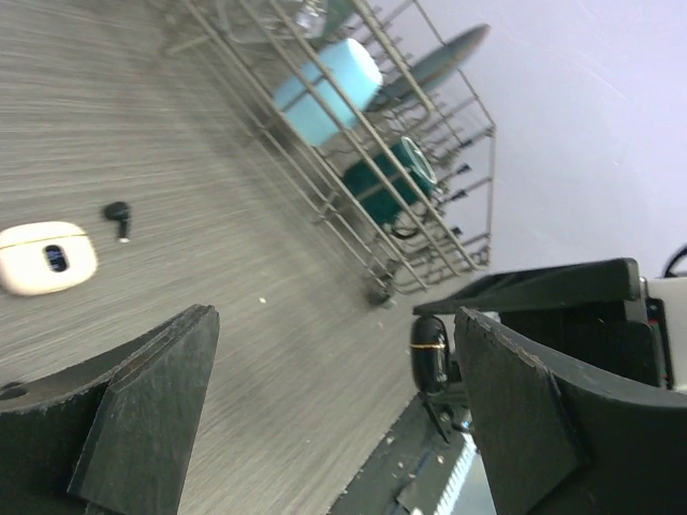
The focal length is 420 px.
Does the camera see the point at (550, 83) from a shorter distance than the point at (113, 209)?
nope
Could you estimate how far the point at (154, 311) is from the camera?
31.8 cm
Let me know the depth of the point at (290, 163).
52.6 cm
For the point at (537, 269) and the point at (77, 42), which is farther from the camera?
the point at (77, 42)
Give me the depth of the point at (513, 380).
9.6 cm
